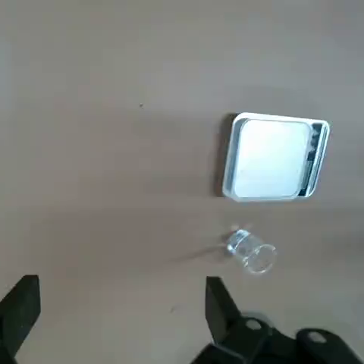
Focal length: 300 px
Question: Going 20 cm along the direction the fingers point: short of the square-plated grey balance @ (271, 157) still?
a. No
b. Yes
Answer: b. Yes

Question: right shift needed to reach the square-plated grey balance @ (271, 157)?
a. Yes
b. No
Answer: a. Yes

